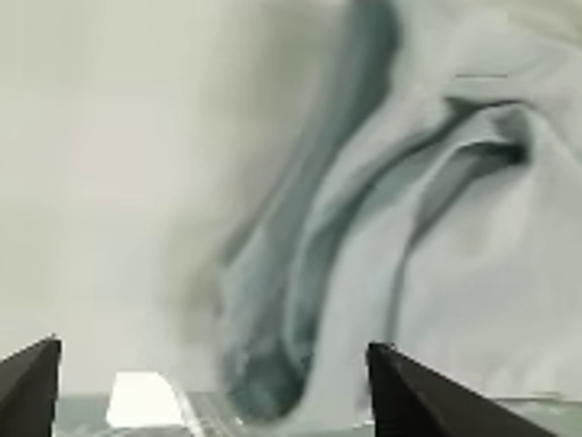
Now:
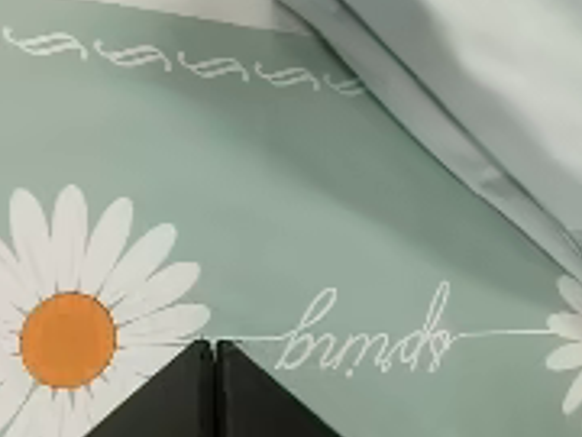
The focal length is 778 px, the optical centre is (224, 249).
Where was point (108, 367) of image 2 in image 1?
out of view
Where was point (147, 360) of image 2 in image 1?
out of view
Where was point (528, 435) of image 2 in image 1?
out of view
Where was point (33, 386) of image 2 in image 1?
out of view
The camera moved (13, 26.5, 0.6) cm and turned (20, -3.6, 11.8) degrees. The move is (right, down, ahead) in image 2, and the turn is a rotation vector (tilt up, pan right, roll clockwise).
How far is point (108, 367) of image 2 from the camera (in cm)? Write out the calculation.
In image 1: out of view, so can't triangulate
Depth ≈ 31.2 cm
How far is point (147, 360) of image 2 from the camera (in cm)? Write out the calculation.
In image 1: out of view, so can't triangulate
Depth ≈ 31.9 cm
